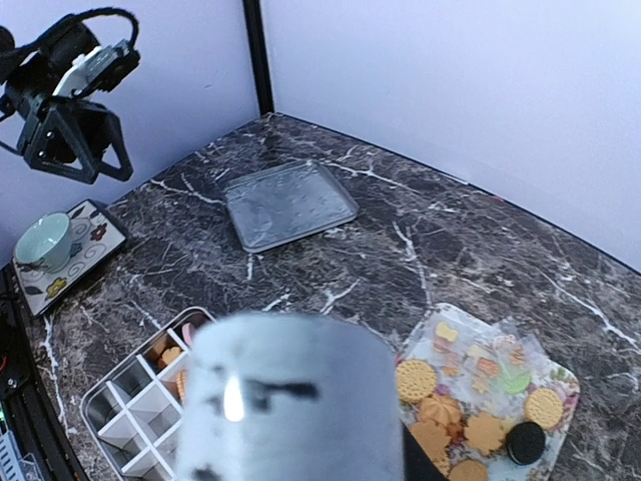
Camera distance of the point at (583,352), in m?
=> The camera is 0.32 meters from the point at (583,352).
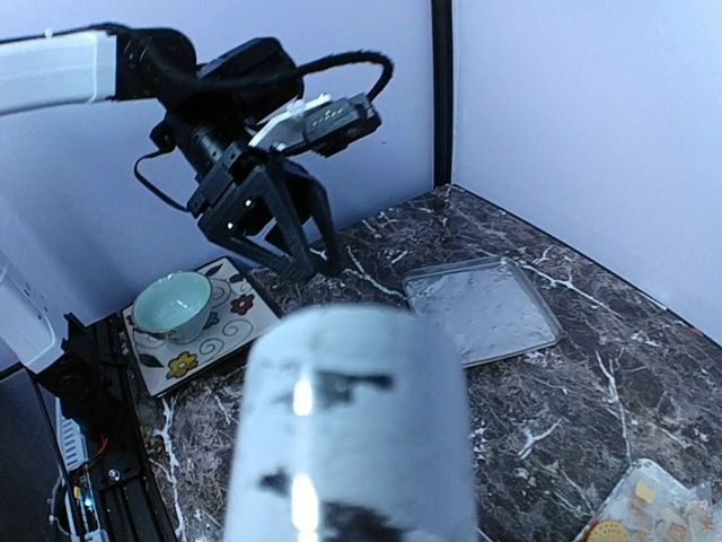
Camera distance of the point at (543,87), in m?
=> The camera is 0.54 meters from the point at (543,87).
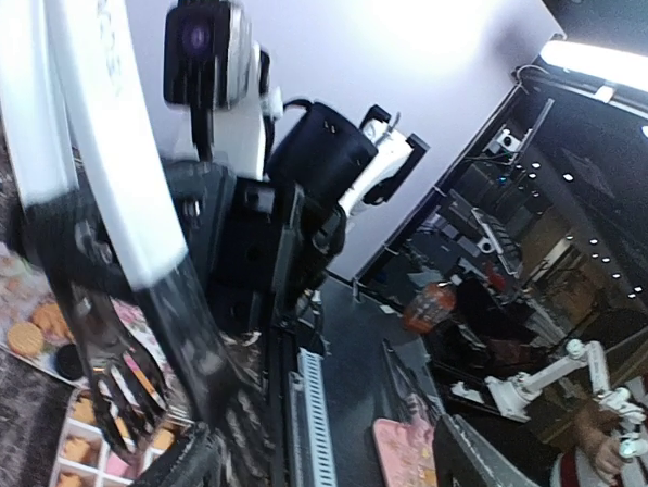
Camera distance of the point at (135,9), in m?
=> The camera is 0.62 meters from the point at (135,9).
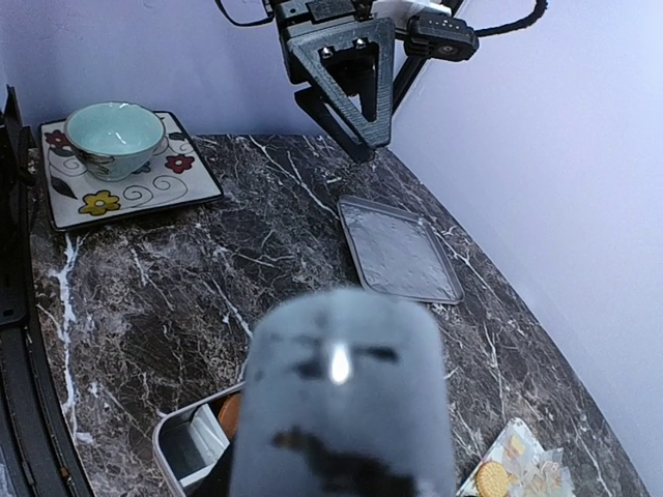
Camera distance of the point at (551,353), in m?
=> The camera is 0.54 meters from the point at (551,353).
